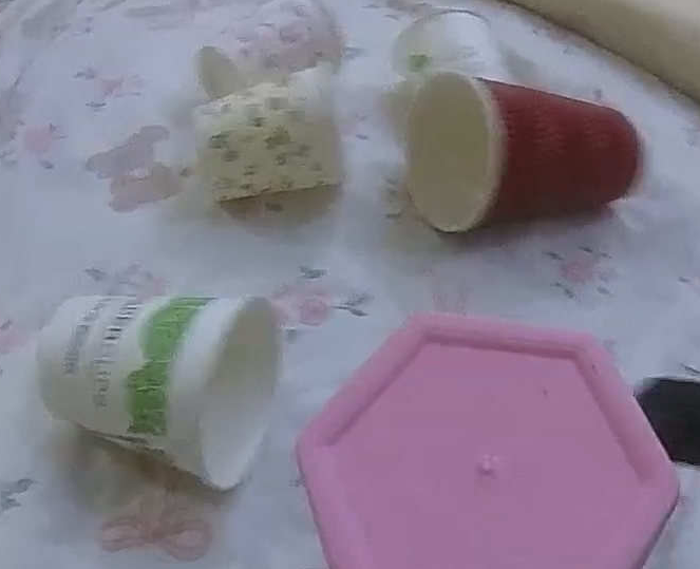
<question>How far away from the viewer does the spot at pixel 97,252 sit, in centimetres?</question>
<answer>32.0 cm.</answer>
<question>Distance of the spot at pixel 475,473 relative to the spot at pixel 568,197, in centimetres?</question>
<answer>28.9 cm.</answer>
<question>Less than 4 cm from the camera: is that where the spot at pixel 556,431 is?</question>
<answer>No.</answer>
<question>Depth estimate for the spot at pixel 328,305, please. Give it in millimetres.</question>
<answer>315 mm.</answer>
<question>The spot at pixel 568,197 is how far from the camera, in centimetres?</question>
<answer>33.9 cm.</answer>
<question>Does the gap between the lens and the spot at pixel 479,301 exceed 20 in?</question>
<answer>No.</answer>
